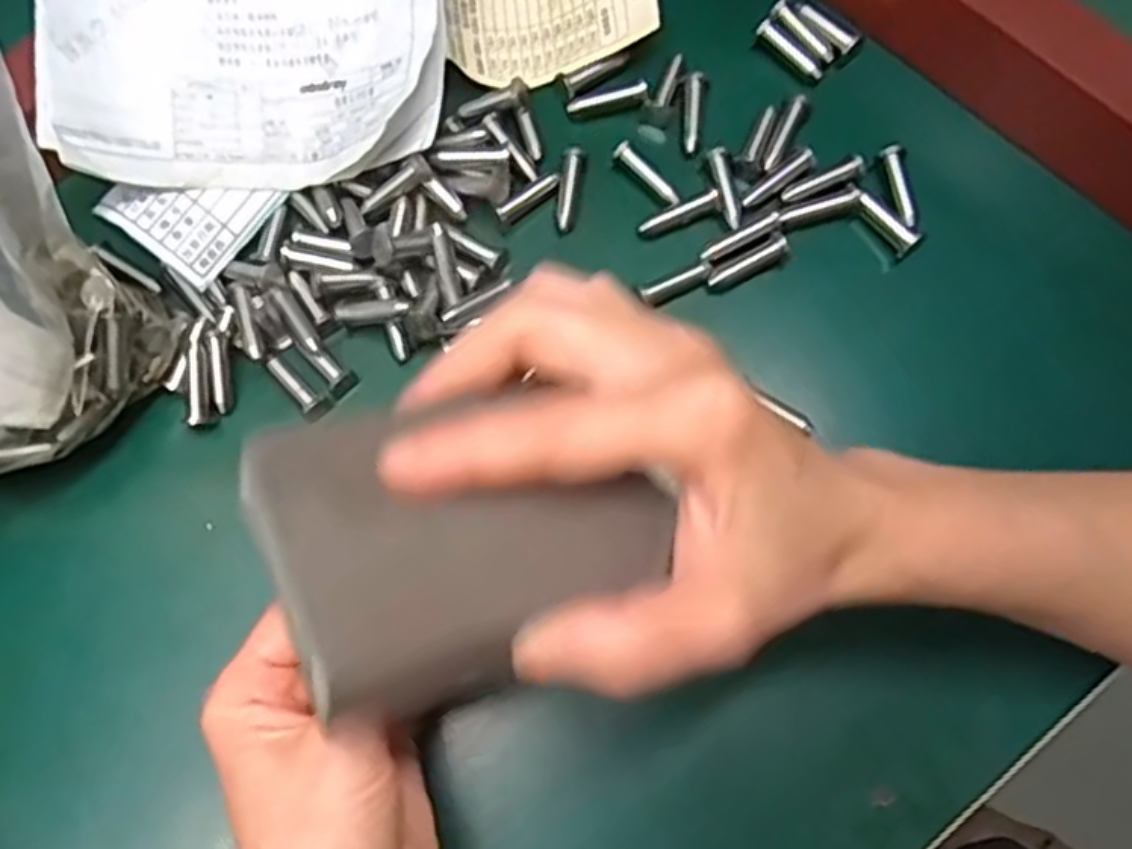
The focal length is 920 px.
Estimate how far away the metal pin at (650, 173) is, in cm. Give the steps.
Opposite edges: (617, 144), (676, 206)
Physical span ≈ 3.2 cm
Span in the image = √((676 - 617)² + (206 - 144)²) = 86 px
Distance = focal length · physical span / span in the image = 920 · 3.2 / 86 = 34.2 cm
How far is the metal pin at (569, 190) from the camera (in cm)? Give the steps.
Opposite edges: (574, 147), (562, 235)
Physical span ≈ 3.4 cm
Span in the image = √((574 - 562)² + (235 - 147)²) = 89 px
Distance = focal length · physical span / span in the image = 920 · 3.4 / 89 = 35.1 cm
